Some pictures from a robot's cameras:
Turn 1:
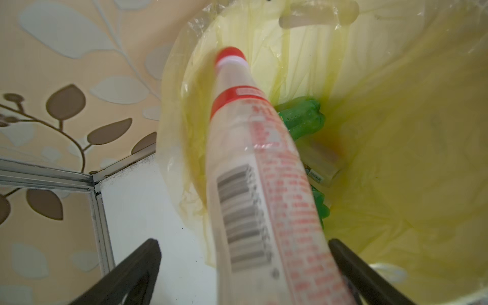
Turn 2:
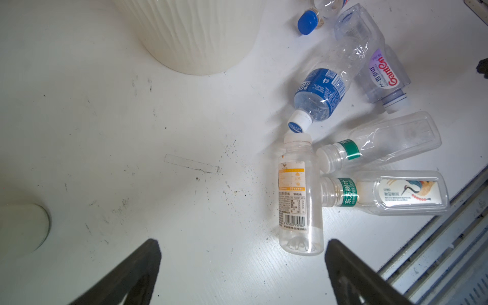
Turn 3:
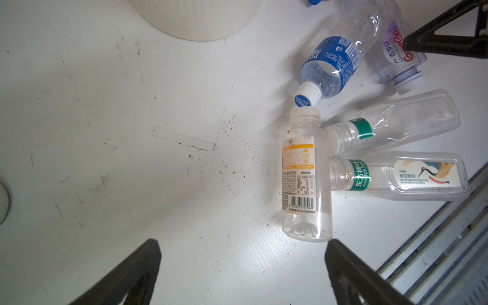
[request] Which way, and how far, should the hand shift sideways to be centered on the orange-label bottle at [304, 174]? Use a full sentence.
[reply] Relative to the jaws, the side-to-side position of the orange-label bottle at [304, 174] is 3 inches right.
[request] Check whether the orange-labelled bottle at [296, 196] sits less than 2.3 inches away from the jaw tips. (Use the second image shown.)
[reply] Nope.
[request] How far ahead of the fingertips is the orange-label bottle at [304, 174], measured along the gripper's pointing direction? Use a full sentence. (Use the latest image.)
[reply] Along the tool axis, the orange-label bottle at [304, 174] sits beyond the tool tip by 4 inches.
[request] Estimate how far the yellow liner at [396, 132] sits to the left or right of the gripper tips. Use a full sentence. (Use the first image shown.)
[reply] The left/right displacement of the yellow liner at [396, 132] relative to the tool tip is 8 inches right.
